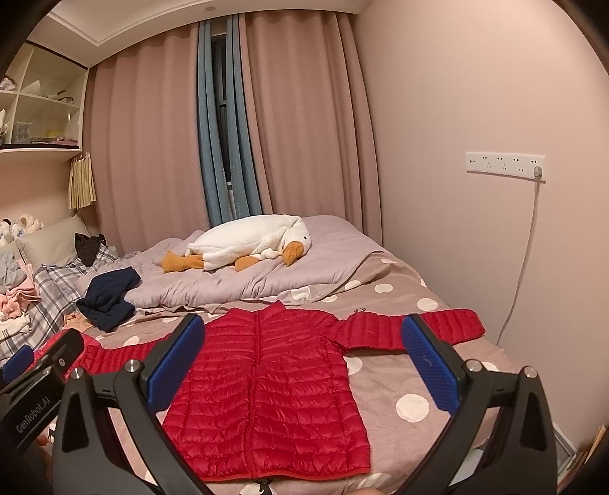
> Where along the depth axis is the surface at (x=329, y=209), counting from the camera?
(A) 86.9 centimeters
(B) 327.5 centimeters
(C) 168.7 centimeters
C
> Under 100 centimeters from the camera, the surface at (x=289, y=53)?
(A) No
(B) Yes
A
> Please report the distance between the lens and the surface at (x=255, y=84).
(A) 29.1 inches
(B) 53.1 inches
B
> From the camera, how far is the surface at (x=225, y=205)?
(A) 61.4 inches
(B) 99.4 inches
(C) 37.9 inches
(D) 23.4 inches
A
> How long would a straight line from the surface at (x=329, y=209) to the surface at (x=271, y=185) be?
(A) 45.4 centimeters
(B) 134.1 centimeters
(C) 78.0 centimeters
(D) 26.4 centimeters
A
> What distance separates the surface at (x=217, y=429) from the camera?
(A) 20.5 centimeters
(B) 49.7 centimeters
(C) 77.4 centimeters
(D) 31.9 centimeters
D
